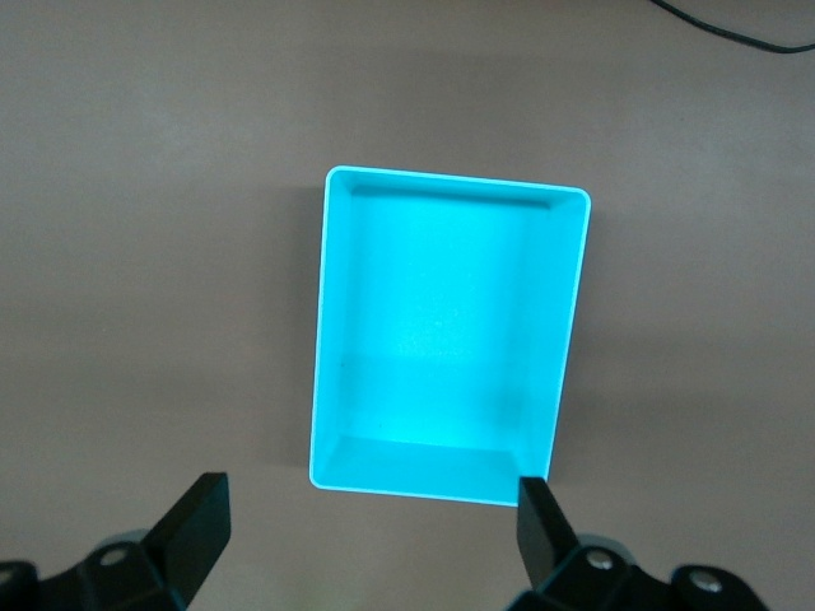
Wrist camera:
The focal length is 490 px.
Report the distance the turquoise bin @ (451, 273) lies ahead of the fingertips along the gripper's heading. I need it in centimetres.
39.7 cm
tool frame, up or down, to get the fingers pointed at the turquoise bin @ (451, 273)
up
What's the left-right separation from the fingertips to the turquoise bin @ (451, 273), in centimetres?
right by 6.0 cm
